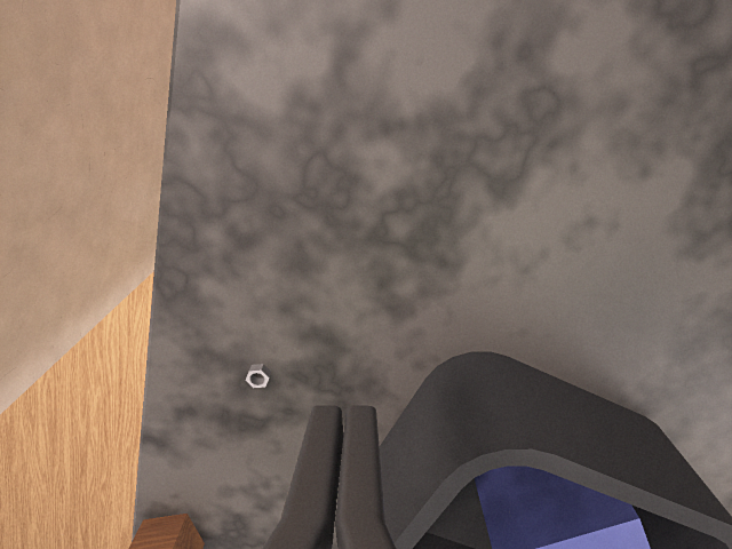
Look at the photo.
**Question:** I'd like the distance from the camera to the block at 554,512.
A. 3.4 in
B. 1.6 in
C. 7.3 in
**Answer:** C

**Question:** Tell me the distance between the camera and the bin at 536,430.
A. 3.1 in
B. 1.5 in
C. 6.3 in
**Answer:** C

**Question:** What depth does the camera see the nut at 255,380 at?
A. 11.4 in
B. 8.1 in
C. 5.8 in
**Answer:** B

**Question:** Guess how far point 323,254 is from the lens.
A. 3.0 in
B. 11.0 in
C. 7.2 in
D. 4.6 in
**Answer:** C

**Question:** Give me the range from the camera to point 498,511.
A. 11.4 in
B. 7.8 in
**Answer:** B

**Question:** Can you tell if point 466,499 is more than 4 in away from the camera?
A. No
B. Yes
**Answer:** B

